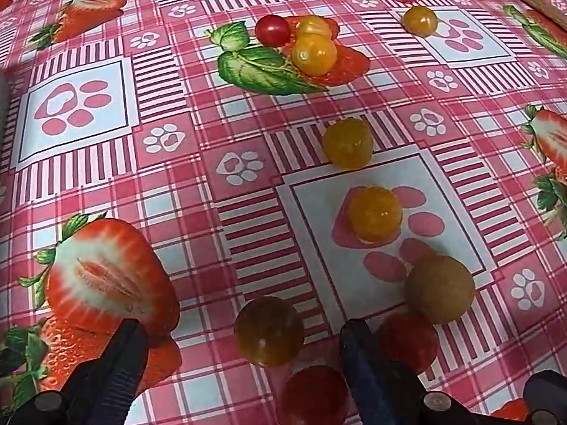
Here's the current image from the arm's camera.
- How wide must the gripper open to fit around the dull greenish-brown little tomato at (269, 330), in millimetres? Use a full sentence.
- The dull greenish-brown little tomato at (269, 330) is approximately 22 millimetres in width.
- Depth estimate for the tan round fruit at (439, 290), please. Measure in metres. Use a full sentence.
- From the viewpoint of this photo, the tan round fruit at (439, 290) is 0.112 metres away.
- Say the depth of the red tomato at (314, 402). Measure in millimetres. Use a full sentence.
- In this image, the depth of the red tomato at (314, 402) is roughly 106 millimetres.
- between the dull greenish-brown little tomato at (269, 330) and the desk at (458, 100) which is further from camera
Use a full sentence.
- Between the desk at (458, 100) and the dull greenish-brown little tomato at (269, 330), the one that lies farther from the camera is the desk.
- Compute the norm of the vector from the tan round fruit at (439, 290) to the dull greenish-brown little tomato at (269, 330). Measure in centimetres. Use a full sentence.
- The distance of the tan round fruit at (439, 290) from the dull greenish-brown little tomato at (269, 330) is about 5.7 centimetres.
